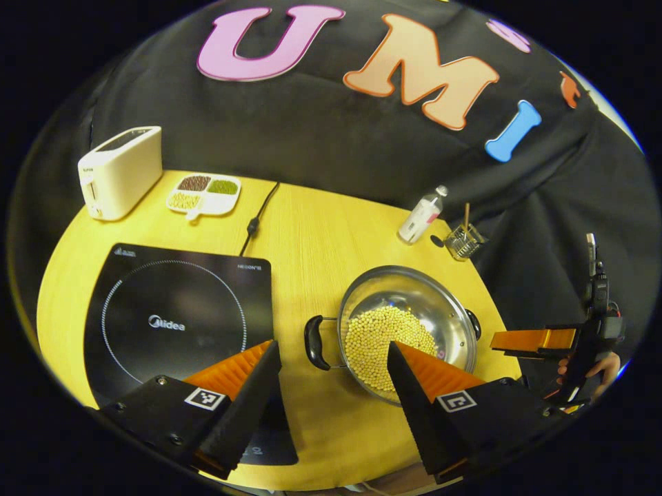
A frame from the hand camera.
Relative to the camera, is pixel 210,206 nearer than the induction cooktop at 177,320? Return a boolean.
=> false
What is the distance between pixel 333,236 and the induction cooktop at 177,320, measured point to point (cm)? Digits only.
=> 35.7
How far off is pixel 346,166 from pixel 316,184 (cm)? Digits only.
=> 9.6
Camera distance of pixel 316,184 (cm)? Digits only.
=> 55.6
